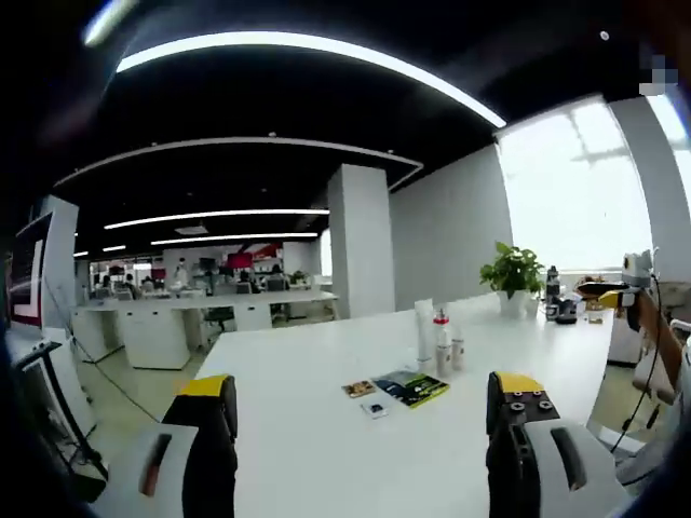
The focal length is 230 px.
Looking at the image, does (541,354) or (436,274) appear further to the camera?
(436,274)

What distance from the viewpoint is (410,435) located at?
11.59 inches

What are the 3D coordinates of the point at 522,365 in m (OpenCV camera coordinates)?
(0.430, 0.243, 0.443)

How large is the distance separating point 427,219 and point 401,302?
4.748 ft

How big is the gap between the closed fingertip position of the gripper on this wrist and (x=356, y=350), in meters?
0.657

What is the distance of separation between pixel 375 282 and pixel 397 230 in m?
1.490

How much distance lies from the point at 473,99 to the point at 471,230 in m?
1.577

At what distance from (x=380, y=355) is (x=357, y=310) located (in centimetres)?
199.6

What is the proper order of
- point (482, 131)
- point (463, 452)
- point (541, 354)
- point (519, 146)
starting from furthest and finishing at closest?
point (482, 131), point (519, 146), point (541, 354), point (463, 452)

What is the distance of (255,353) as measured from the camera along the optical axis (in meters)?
0.704

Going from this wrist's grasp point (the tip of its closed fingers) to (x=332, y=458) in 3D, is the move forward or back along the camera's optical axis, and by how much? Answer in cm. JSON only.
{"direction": "forward", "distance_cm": 12.5}

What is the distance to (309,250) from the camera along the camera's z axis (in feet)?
15.912

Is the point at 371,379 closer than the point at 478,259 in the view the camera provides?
Yes

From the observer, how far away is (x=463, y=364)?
0.525 metres

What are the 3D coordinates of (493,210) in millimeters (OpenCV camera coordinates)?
(1605, -708, 2257)

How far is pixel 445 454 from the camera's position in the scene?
0.760 feet

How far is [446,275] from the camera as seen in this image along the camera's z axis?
115.28 inches

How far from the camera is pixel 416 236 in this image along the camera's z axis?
3484 mm

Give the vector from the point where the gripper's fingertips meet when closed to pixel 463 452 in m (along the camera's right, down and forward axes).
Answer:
(0.159, 0.212, 0.102)

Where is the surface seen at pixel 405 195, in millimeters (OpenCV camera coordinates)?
(835, -1290, 3688)

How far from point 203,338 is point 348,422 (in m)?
3.114

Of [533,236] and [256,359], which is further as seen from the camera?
[533,236]

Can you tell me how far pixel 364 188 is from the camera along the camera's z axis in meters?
2.834

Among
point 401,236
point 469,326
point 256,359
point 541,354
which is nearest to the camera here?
point 541,354

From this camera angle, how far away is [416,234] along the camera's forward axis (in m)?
3.485

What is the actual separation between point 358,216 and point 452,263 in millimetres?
1370

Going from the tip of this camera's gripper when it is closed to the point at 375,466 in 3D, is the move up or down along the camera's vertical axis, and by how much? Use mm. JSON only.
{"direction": "down", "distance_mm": 217}
